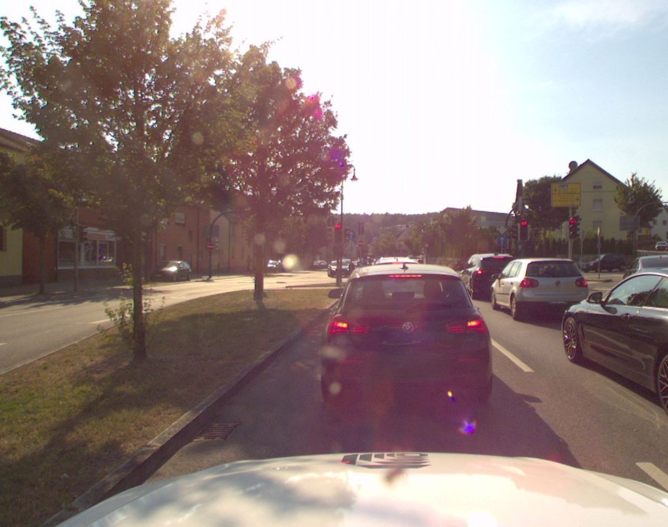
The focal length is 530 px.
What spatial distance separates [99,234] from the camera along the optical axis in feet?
123

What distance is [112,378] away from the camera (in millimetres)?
6343

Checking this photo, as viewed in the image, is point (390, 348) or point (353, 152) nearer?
point (390, 348)

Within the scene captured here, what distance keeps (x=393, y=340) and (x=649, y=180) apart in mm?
59406

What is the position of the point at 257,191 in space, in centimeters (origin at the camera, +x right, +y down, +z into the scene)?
(-229, -223, 1666)

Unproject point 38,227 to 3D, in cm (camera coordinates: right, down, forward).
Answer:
(-1234, -151, 2348)

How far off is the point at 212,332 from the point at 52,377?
3.90 m

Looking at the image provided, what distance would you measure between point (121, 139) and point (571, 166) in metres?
74.8

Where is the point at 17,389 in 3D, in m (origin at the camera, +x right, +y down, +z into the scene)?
(-3.37, 1.34, 6.05)

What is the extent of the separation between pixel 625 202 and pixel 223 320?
54.9m

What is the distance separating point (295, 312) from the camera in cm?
1376

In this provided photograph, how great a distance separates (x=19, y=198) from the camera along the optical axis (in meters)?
23.0

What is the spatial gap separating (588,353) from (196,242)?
165 ft

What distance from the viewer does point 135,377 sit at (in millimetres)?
6463

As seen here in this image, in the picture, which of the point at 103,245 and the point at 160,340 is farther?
the point at 103,245

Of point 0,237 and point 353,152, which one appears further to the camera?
point 0,237

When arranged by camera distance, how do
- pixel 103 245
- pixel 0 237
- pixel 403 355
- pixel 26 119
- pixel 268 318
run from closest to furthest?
pixel 403 355, pixel 26 119, pixel 268 318, pixel 0 237, pixel 103 245

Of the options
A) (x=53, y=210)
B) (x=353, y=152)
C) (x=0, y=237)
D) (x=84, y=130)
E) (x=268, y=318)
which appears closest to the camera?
(x=84, y=130)

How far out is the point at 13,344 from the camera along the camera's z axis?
10.2 meters

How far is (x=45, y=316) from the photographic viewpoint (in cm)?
1536

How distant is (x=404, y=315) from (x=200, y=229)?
172 ft

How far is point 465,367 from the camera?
4.89 m

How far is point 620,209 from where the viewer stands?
64135 mm
